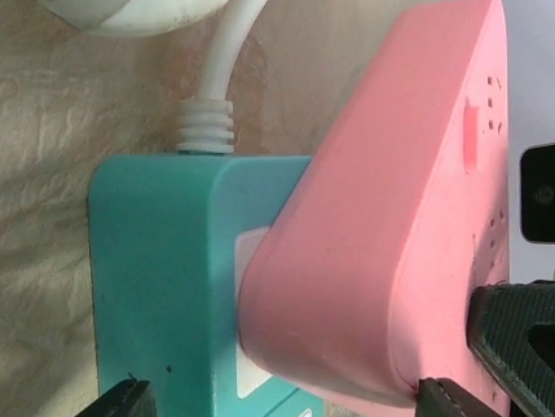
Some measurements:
Should the gripper translate right or left in the image frame to decrease separation from the teal power strip seen at column 170, row 216? Left.
Quick question: up or down in the image to get the gripper closer to the teal power strip seen at column 170, row 216? Up.
